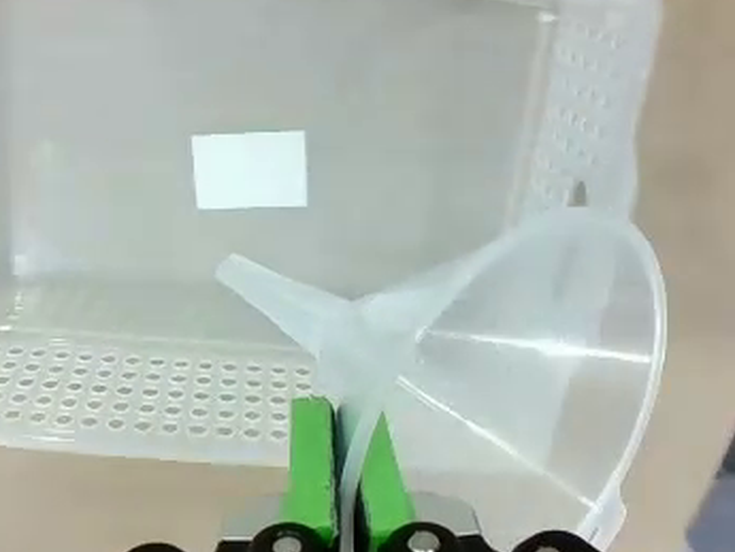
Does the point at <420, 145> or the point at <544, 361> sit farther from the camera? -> The point at <420, 145>.
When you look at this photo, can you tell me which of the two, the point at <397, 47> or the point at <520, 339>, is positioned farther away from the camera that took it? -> The point at <397, 47>.
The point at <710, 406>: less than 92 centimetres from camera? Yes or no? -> Yes.
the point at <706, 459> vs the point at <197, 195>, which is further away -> The point at <706, 459>.
